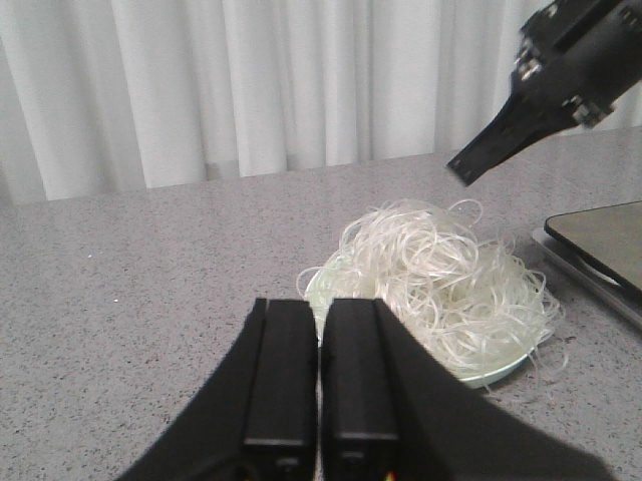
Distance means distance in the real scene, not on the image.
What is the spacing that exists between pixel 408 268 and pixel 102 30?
0.525 m

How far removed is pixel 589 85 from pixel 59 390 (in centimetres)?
40.4

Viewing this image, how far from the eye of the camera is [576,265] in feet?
1.372

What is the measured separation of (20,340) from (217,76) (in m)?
0.427

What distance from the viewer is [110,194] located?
0.686m

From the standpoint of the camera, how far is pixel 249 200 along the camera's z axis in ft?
2.100

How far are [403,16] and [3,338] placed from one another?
600mm

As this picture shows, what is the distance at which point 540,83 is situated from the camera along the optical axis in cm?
30.5

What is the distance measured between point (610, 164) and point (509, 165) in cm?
13.1

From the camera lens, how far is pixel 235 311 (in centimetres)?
42.5

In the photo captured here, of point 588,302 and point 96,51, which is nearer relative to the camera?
point 588,302

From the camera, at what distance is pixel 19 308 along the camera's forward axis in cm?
45.0

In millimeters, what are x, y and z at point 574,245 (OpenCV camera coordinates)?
(214, 23, 419)

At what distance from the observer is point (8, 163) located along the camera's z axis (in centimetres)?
68.1

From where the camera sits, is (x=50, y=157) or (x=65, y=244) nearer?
(x=65, y=244)

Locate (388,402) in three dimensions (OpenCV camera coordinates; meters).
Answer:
(0.011, 0.031, 0.082)

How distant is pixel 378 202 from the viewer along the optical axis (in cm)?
61.0

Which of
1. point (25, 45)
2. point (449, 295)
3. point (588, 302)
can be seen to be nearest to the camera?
point (449, 295)

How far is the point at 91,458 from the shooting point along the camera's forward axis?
30.0 cm

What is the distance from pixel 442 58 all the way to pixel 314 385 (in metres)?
0.713

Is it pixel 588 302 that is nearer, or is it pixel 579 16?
pixel 579 16

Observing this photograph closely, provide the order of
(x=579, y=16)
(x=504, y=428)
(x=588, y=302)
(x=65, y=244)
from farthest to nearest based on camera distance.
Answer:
1. (x=65, y=244)
2. (x=588, y=302)
3. (x=579, y=16)
4. (x=504, y=428)

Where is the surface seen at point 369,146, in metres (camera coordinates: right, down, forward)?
(0.076, -0.113, 0.779)
